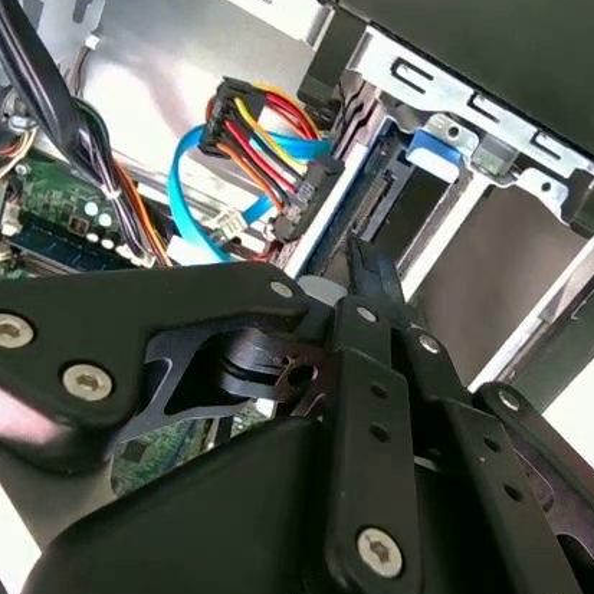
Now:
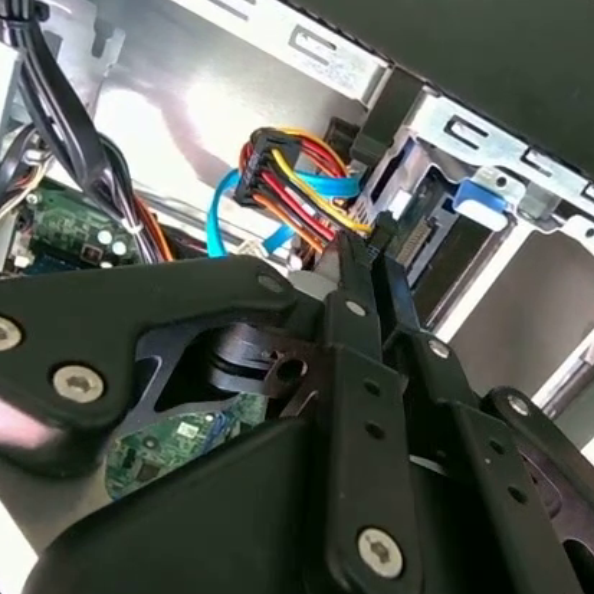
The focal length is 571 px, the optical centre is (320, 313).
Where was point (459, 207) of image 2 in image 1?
[413, 158]
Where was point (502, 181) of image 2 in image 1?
[454, 131]
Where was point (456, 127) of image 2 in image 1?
[401, 69]
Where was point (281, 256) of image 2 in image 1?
[257, 229]
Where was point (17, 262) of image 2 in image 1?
[5, 230]
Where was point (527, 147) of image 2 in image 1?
[472, 91]
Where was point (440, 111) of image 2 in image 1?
[385, 52]
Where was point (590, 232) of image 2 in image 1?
[546, 186]
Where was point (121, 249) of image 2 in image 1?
[107, 221]
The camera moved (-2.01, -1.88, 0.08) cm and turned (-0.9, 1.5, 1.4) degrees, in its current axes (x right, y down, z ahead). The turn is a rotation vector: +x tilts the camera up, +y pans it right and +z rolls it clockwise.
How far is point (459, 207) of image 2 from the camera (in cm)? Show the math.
Match in image 1: (413, 158)
Lens distortion: small
Corrected for the turn = (413, 158) rotated by (0.9, -1.5, -1.4) degrees = (394, 147)
Disparity in x = 394 − 459 = -65 px
Pixels from centre = 394 − 320 = 74 px
Depth = (focal length × move right − pixels from centre × move ahead) ÷ disparity = (571 × (-2.01) − 74 × 0.08) ÷ (-65) = (-1147.71 − 5.92) ÷ (-65) = -1153.63 ÷ (-65) = 17.7 cm
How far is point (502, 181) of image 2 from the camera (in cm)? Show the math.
Match in image 1: (454, 131)
Lens distortion: small
Corrected for the turn = (454, 131) rotated by (0.9, -1.5, -1.4) degrees = (434, 119)
Disparity in x = 434 − 502 = -68 px
Pixels from centre = 434 − 320 = 114 px
Depth = (focal length × move right − pixels from centre × move ahead) ÷ disparity = (571 × (-2.01) − 114 × 0.08) ÷ (-68) = (-1147.71 − 9.12) ÷ (-68) = -1156.83 ÷ (-68) = 17.0 cm
